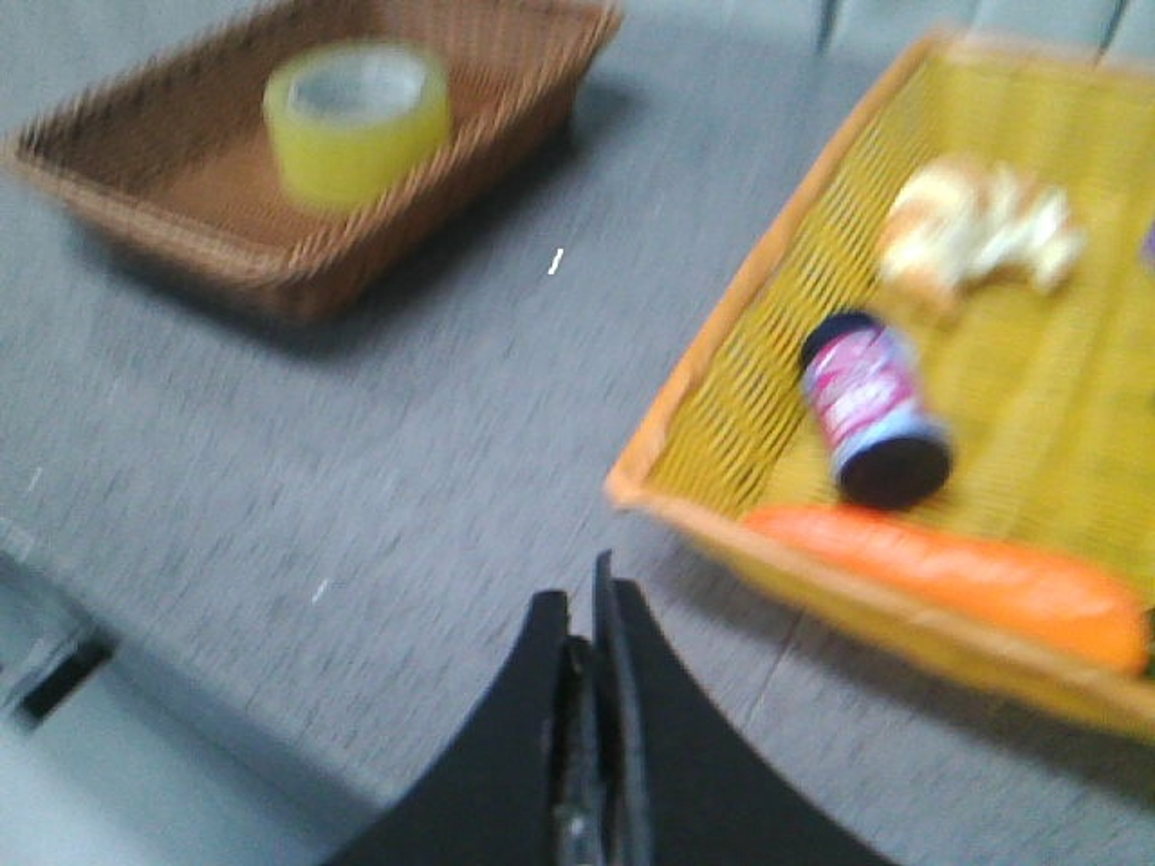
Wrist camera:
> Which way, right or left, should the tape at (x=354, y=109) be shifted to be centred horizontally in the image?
Right
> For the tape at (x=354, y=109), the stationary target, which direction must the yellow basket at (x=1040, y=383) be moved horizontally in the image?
Left
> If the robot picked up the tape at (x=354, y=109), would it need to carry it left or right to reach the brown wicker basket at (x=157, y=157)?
Left
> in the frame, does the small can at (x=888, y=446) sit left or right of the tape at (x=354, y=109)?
Right
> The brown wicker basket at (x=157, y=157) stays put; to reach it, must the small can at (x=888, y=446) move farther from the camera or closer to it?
Farther
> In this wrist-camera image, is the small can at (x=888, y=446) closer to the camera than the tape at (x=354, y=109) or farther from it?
Closer
